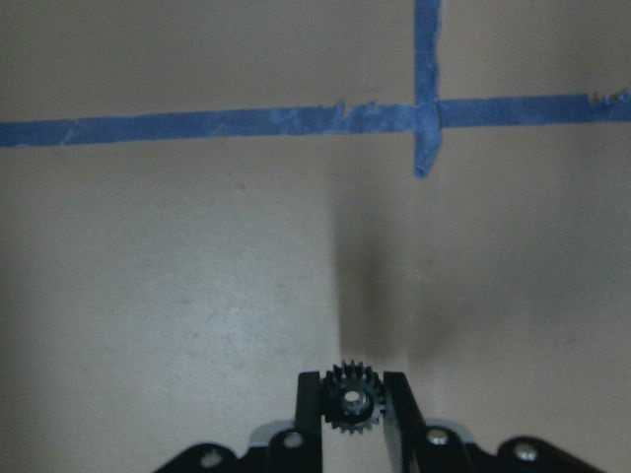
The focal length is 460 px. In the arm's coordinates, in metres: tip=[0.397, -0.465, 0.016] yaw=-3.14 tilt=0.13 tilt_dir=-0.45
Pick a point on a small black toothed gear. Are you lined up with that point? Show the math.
Small black toothed gear: at (353, 398)
Going straight down, the gripper lands at: (351, 401)
Gap right in the picture ≈ 0.001 m
Gap up in the picture ≈ 0.006 m
Picture right, in the arm's axes = (cos(yaw), sin(yaw)) = (cos(-3.14), sin(-3.14)) = (-1.000, -0.002)
Picture up, in the arm's axes = (-sin(yaw), cos(yaw)) = (0.002, -1.000)
Move = gap right * picture right + gap up * picture up = 0.001 * (-1.000, -0.002) + 0.006 * (0.002, -1.000) = (-0.001, -0.006) m
Target = tip + move = (0.397, -0.465) + (-0.001, -0.006) = (0.396, -0.471) m
Length of the move = sqrt((-0.001)^2 + (-0.006)^2) = 0.006 m
Lined up (within 0.02 m)? 0.006 < 0.02, so yes
